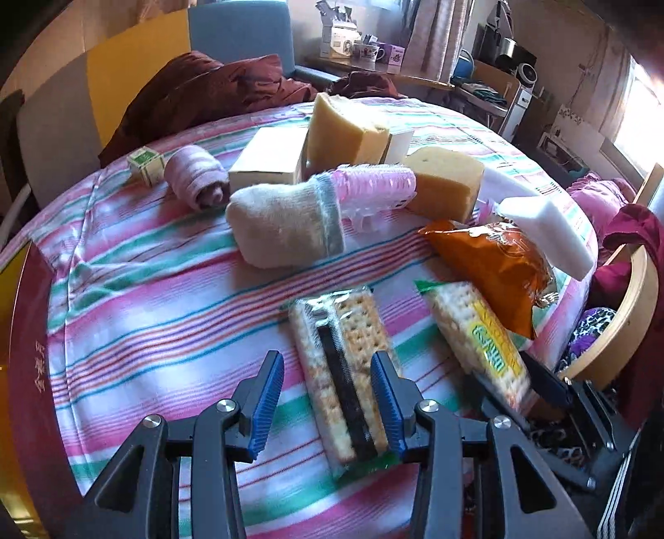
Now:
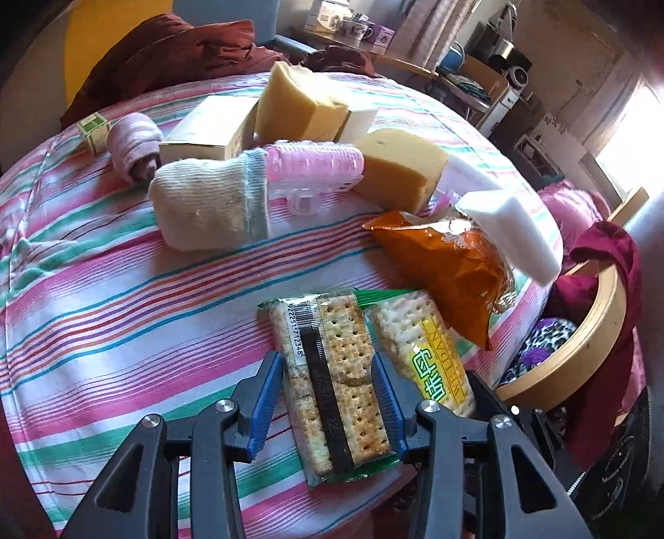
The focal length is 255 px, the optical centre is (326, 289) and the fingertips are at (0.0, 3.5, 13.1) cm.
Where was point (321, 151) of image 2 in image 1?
[380, 173]
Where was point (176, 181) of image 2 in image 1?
[256, 204]
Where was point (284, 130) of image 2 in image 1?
[336, 156]
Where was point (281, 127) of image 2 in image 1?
[332, 153]
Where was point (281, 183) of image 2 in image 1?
[348, 203]
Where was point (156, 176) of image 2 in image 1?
[233, 200]
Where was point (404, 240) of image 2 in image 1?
[454, 242]
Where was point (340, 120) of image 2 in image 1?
[384, 144]
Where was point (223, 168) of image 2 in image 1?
[297, 191]
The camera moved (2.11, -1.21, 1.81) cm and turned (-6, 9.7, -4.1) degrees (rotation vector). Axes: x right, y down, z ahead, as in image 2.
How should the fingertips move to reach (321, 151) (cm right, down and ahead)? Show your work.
Same point in image 1: (380, 173)
Lens distortion: too large to triangulate
Depth ≈ 15.1 cm
Right of the camera ≈ -0.3 cm
Down from the camera ≈ -9.1 cm
From the fingertips = (right, down, depth) − fingertips = (-0.3, -9.1, 15.1) − (0.0, 3.5, 13.1) = (-0.3, -12.6, 2.0) cm
Between the fingers? no
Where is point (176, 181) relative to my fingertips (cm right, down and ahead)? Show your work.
Same point in image 1: (256, 204)
Lens distortion: too large to triangulate
Depth ≈ 12.1 cm
Right of the camera ≈ -8.8 cm
Down from the camera ≈ -6.3 cm
From the fingertips = (right, down, depth) − fingertips = (-8.8, -6.3, 12.1) − (0.0, 3.5, 13.1) = (-8.8, -9.8, -1.0) cm
Between the fingers? no
